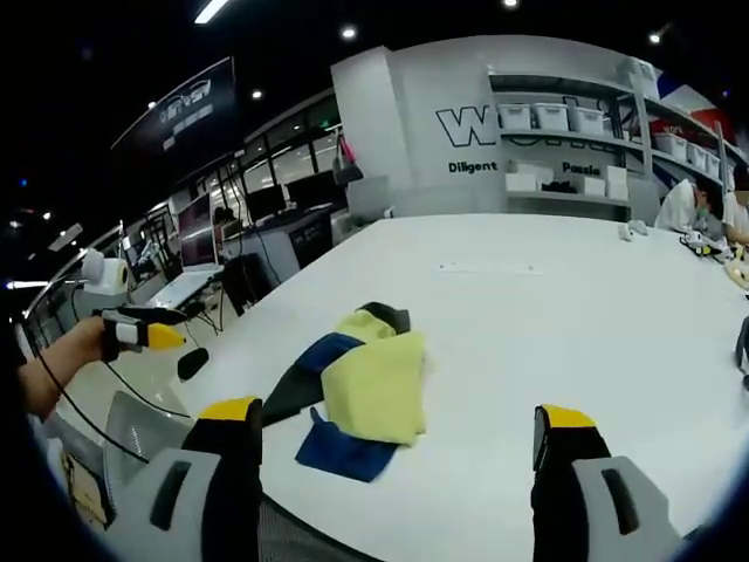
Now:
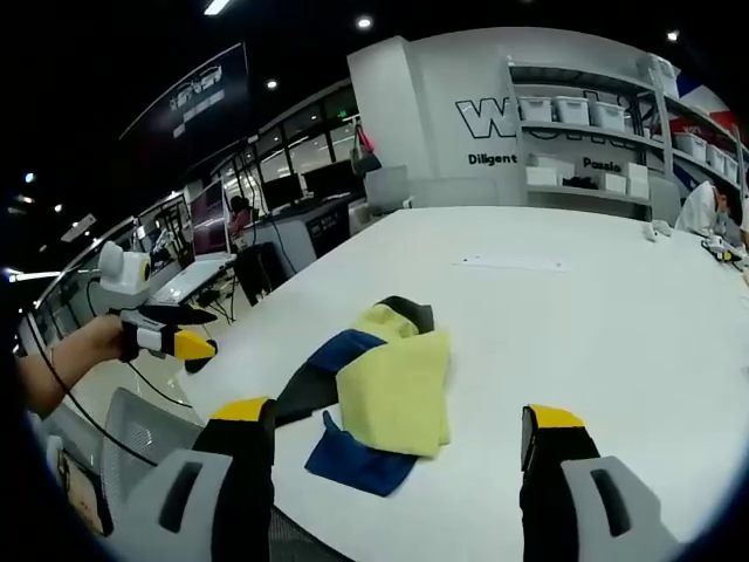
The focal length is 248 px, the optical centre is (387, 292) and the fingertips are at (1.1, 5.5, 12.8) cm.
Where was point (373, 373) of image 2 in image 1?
[354, 371]
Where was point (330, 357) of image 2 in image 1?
[315, 358]
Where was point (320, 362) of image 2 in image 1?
[306, 363]
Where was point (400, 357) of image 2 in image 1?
[379, 356]
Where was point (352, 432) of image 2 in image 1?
[337, 423]
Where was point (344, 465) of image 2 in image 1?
[331, 455]
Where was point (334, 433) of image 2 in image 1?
[321, 426]
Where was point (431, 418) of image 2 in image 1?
[408, 411]
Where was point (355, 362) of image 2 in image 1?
[337, 361]
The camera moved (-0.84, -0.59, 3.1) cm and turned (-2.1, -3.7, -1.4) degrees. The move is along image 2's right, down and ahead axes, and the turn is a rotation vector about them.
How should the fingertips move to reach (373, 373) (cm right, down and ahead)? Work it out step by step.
Match in image 1: (354, 371)
Lens distortion: small
With the camera's turn undone = (354, 371) rotated by (2.1, 3.7, 1.4) degrees = (369, 360)
Shift in y = 360 - 373 = -13 px
Pixels from centre = 360 - 292 = 68 px
Depth = (focal length * move down - pixels from centre * move ahead) / shift = (248 * (-0.59) - 68 * 3.1) / (-13) = (-146.32 - 210.8) / (-13) = -357.12 / (-13) = 27.5 cm
Right of the camera: about -1.7 cm
Down from the camera: about 9.3 cm
Offset = (right, down, depth) - fingertips = (-1.7, 9.3, 27.5) - (1.1, 5.5, 12.8) = (-2.8, 3.8, 14.7) cm
Between the fingers? no
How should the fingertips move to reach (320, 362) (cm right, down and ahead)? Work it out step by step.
Match in image 1: (306, 363)
Lens distortion: too large to triangulate
Depth by eye: about 33.9 cm
Right of the camera: about -9.8 cm
Down from the camera: about 10.1 cm
Offset = (right, down, depth) - fingertips = (-9.8, 10.1, 33.9) - (1.1, 5.5, 12.8) = (-10.9, 4.6, 21.1) cm
Between the fingers? no
